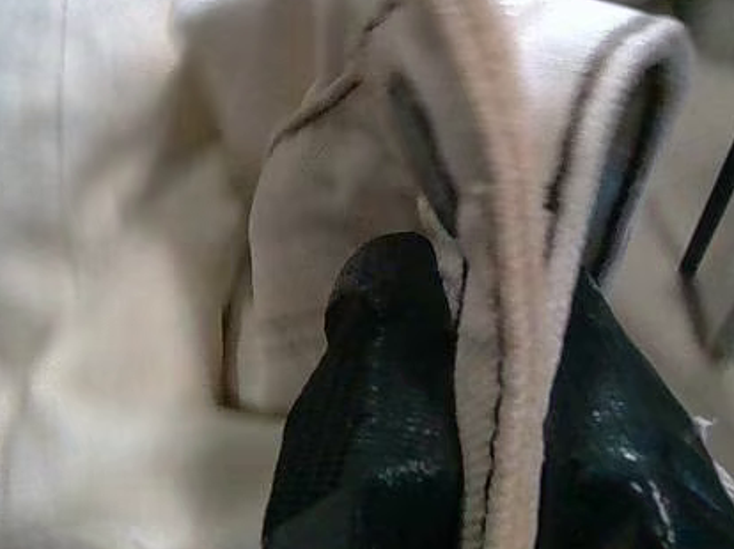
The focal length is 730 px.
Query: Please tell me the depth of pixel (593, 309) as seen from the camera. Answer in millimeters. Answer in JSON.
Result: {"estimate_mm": 66}
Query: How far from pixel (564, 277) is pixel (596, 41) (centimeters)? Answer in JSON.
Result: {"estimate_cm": 2.2}
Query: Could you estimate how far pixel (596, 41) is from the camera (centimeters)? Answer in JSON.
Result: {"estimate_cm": 6.3}
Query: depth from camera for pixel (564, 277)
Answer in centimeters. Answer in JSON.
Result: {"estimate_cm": 6.0}
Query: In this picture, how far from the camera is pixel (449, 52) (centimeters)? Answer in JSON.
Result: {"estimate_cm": 6.5}
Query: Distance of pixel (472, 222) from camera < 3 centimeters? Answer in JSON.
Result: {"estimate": false}
